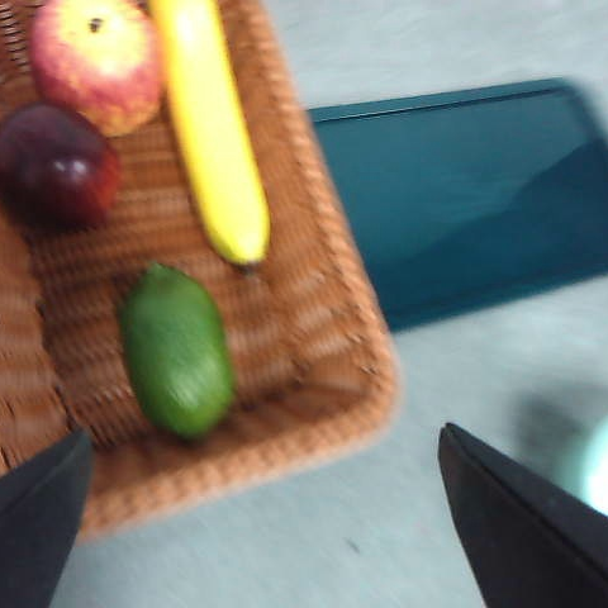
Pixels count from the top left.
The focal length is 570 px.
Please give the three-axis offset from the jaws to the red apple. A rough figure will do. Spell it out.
left nine centimetres, up nine centimetres, forward twenty centimetres
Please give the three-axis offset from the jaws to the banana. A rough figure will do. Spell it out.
left three centimetres, up five centimetres, forward twenty-two centimetres
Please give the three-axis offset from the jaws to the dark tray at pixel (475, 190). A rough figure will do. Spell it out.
right fifteen centimetres, up zero centimetres, forward thirty-one centimetres
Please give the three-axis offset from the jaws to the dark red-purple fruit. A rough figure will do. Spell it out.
left ten centimetres, up four centimetres, forward seventeen centimetres
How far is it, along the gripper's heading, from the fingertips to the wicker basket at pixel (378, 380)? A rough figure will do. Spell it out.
fifteen centimetres
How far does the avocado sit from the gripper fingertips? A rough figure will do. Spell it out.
fifteen centimetres
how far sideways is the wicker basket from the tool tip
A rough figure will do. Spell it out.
right five centimetres
